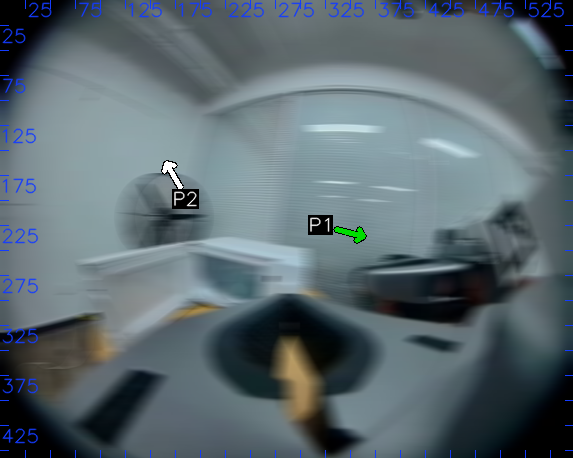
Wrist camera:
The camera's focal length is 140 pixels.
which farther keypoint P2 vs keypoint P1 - Keypoint P2
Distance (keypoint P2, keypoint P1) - 79 inches
